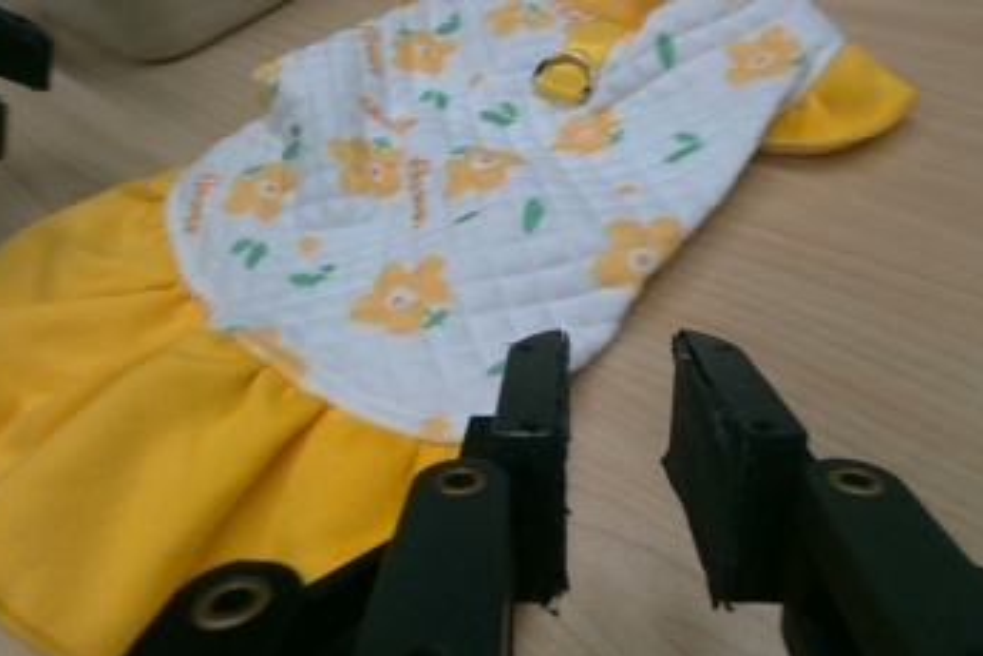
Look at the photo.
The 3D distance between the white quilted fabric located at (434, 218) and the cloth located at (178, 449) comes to 3.9 in.
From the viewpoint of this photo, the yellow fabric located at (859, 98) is 8.2 in away.
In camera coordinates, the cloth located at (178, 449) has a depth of 6.0 in.
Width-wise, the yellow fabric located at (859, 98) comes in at 0.9 in.
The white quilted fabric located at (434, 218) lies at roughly 8.0 in from the camera.
